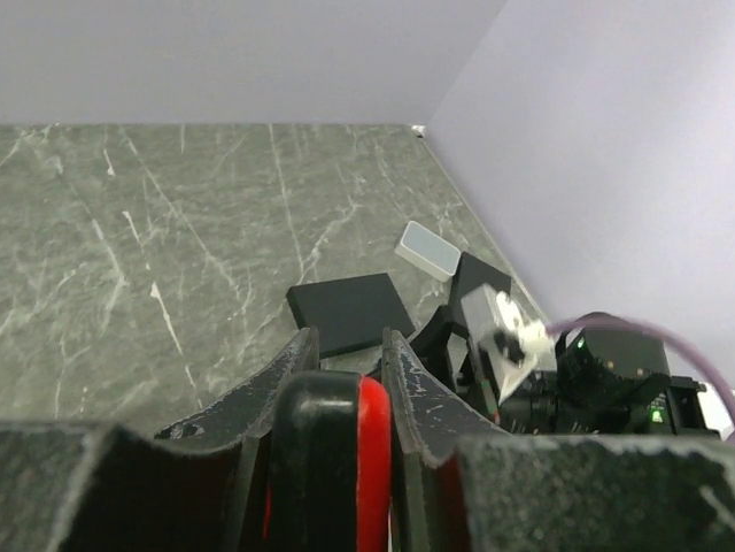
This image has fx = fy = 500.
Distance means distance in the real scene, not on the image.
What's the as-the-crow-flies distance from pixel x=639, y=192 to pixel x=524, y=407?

52.7 cm

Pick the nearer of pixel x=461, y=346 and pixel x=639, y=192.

pixel x=461, y=346

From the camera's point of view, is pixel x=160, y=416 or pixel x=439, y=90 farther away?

pixel x=439, y=90

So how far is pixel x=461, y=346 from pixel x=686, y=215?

50.8 cm

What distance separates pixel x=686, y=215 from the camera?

71.7 cm

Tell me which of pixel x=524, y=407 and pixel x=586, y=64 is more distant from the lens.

pixel x=586, y=64

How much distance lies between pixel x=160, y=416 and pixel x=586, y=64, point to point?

80.0 cm

